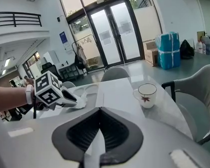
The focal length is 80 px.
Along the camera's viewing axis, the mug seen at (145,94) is 1.0 ft out.
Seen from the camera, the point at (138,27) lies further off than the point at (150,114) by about 5.7 ft.
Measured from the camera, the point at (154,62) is 6.3 ft away.
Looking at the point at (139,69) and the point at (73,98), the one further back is the point at (139,69).
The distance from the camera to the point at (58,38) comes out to 8.1 ft.
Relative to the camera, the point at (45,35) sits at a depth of 7.2 ft.
